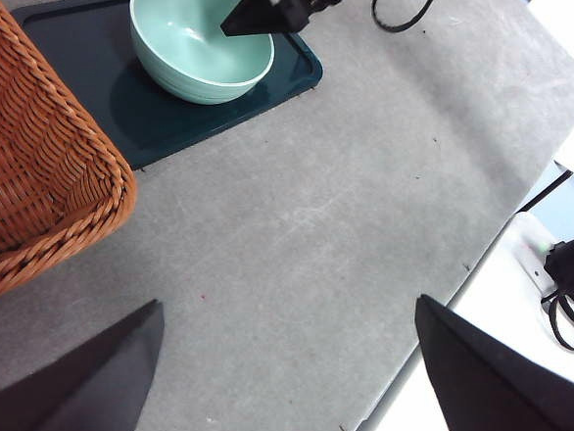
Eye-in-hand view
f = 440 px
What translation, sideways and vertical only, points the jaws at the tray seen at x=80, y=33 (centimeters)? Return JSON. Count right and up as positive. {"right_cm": -17.9, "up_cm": 7.3}
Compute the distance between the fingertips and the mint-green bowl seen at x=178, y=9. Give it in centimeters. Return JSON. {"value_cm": 36.5}
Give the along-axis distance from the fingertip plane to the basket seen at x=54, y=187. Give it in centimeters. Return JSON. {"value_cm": 17.9}
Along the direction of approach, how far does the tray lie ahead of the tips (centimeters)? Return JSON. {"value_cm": 29.9}
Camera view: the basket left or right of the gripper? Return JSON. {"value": "left"}
